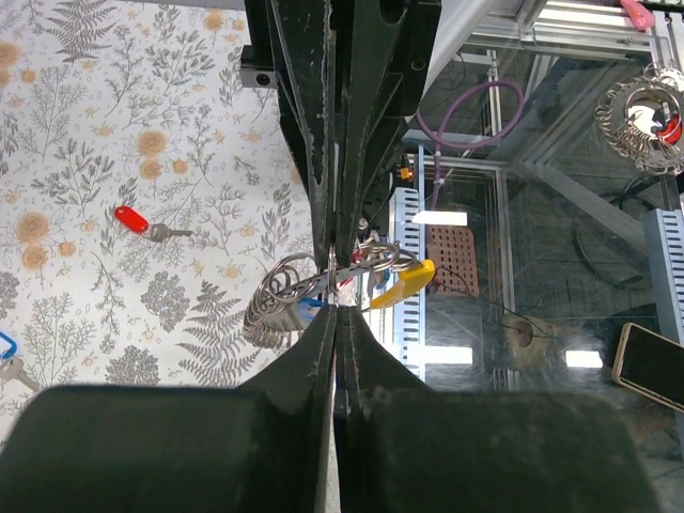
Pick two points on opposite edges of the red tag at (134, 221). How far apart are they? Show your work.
True size ≈ 4.9 cm
Edge pixels: (116, 207), (145, 230)
Size in pixels = √((145 - 116)² + (230 - 207)²) = 37 px
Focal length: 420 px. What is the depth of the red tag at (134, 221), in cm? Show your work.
Distance = focal length · true size / size in pixels = 420 · 4.9 / 37 = 55.6 cm
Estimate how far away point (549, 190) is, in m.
0.588
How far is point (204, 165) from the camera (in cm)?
56.0
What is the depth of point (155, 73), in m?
0.598
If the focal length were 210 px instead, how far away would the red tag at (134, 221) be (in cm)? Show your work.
Distance = focal length · true size / size in pixels = 210 · 4.9 / 37 = 27.8 cm
